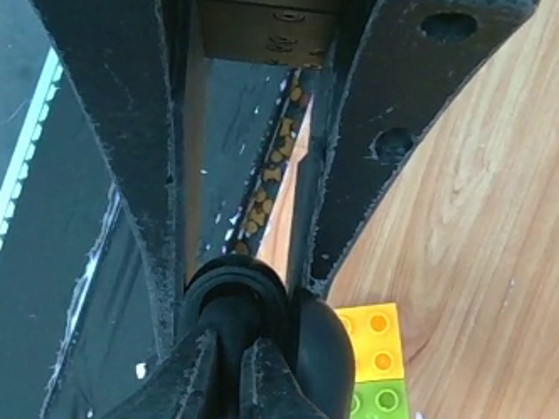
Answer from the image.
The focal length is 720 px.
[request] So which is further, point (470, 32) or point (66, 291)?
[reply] point (66, 291)
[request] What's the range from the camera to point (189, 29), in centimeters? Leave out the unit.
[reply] 13.1
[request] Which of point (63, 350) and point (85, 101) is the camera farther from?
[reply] point (63, 350)
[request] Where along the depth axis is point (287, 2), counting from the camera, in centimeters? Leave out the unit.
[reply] 13.6
